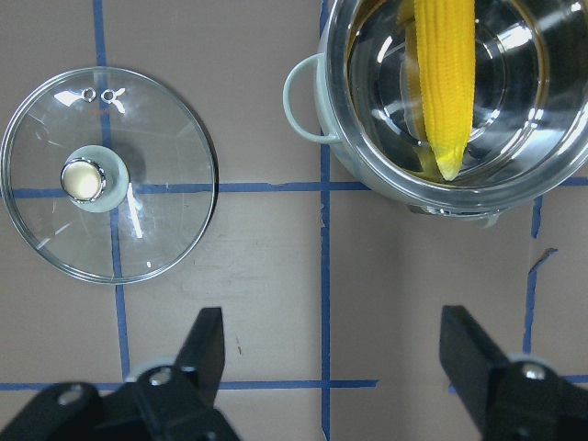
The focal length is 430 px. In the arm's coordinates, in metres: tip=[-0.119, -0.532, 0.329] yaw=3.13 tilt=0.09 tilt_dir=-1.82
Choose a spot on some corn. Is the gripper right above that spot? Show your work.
Corn: at (446, 25)
Where the gripper would land: (313, 217)
Gap right in the picture ≈ 0.114 m
Gap up in the picture ≈ 0.175 m
Picture right, in the arm's axes = (cos(yaw), sin(yaw)) = (cos(3.13), sin(3.13)) = (-1.000, 0.012)
Picture up, in the arm's axes = (-sin(yaw), cos(yaw)) = (-0.012, -1.000)
Move = gap right × picture right + gap up × picture up = 0.114 × (-1.000, 0.012) + 0.175 × (-0.012, -1.000) = (-0.116, -0.174) m
New position = tip + move = (-0.119, -0.532) + (-0.116, -0.174) = (-0.235, -0.706) m
Distance to move = √((-0.116)² + (-0.174)²) = 0.209 m
Lined up (within 0.02 m)? 0.209 ≥ 0.02, so no
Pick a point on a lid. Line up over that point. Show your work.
Lid: at (111, 181)
Where the gripper would land: (313, 217)
Gap right in the picture ≈ -0.201 m
Gap up in the picture ≈ 0.046 m
Picture right, in the arm's axes = (cos(yaw), sin(yaw)) = (cos(3.13), sin(3.13)) = (-1.000, 0.012)
Picture up, in the arm's axes = (-sin(yaw), cos(yaw)) = (-0.012, -1.000)
Move = gap right × picture right + gap up × picture up = -0.201 × (-1.000, 0.012) + 0.046 × (-0.012, -1.000) = (0.200, -0.048) m
New position = tip + move = (-0.119, -0.532) + (0.200, -0.048) = (0.081, -0.580) m
Distance to move = √(0.200² + (-0.048)²) = 0.206 m
Lined up already (within 0.02 m)? 0.206 ≥ 0.02, so no
